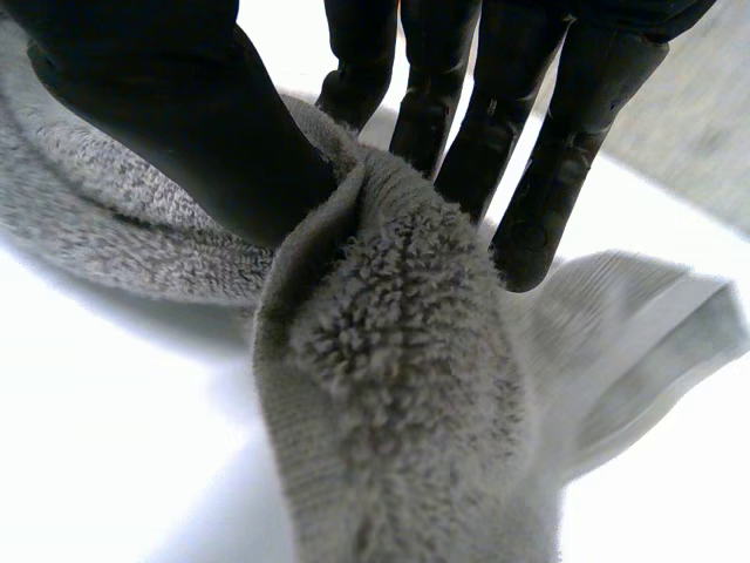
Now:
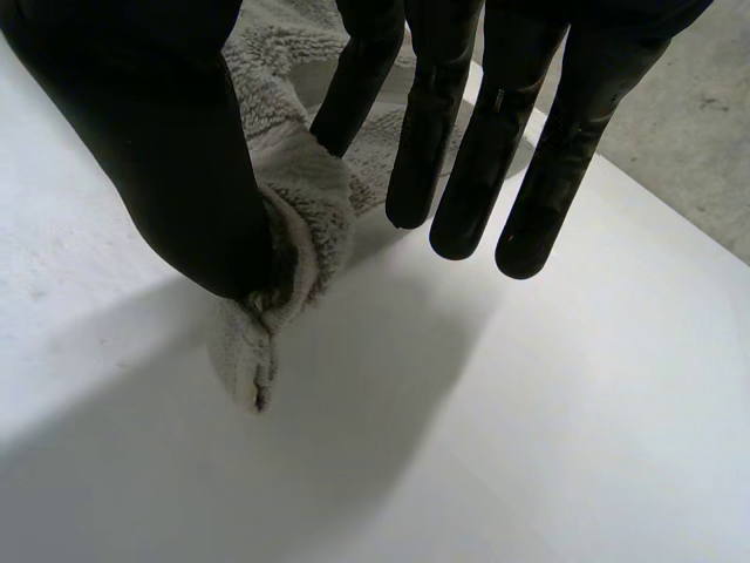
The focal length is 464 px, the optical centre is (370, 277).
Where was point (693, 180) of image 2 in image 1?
out of view
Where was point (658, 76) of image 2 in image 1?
out of view
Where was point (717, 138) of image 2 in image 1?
out of view
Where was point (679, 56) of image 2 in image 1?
out of view
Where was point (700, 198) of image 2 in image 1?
out of view
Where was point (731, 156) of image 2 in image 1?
out of view
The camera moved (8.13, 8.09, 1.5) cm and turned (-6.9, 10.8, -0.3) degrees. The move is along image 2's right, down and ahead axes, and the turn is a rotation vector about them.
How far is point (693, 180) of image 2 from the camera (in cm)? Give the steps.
Same point in image 1: out of view, so can't triangulate
Depth ≈ 53.9 cm
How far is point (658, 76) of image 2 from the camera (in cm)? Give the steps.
Same point in image 1: out of view, so can't triangulate
Depth ≈ 51.9 cm
